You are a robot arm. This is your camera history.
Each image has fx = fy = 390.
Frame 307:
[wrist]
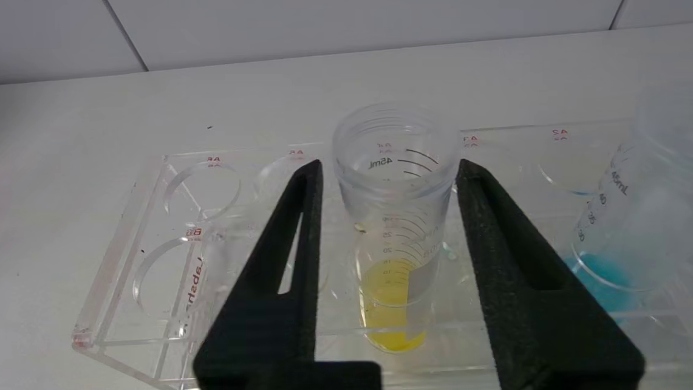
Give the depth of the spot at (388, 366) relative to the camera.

18.2 cm

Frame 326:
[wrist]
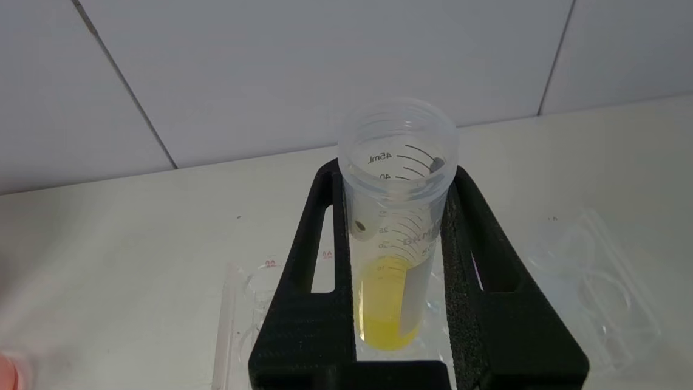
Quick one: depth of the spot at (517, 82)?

39.5 cm

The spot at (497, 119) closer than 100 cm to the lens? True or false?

true

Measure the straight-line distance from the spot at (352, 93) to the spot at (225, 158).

15.6 cm

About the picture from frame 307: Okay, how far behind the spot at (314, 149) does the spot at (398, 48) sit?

6.4 cm

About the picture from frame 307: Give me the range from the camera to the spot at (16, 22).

31.3 cm

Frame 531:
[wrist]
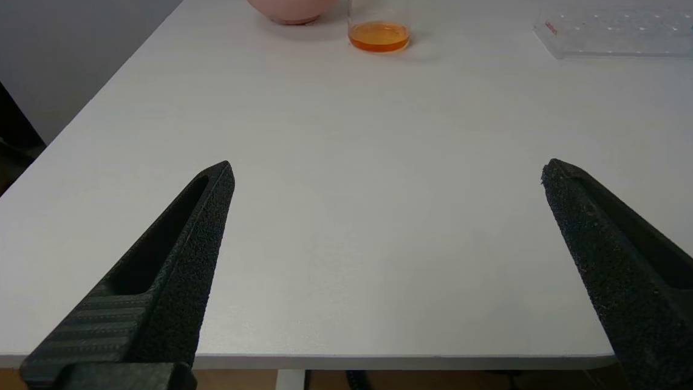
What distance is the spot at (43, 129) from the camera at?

87.8 cm

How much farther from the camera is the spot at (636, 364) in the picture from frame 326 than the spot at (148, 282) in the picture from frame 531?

17.9 cm

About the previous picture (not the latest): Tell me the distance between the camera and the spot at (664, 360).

26.0 cm

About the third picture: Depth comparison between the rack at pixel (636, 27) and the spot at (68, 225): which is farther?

the rack at pixel (636, 27)

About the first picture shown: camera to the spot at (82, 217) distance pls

25.7 cm

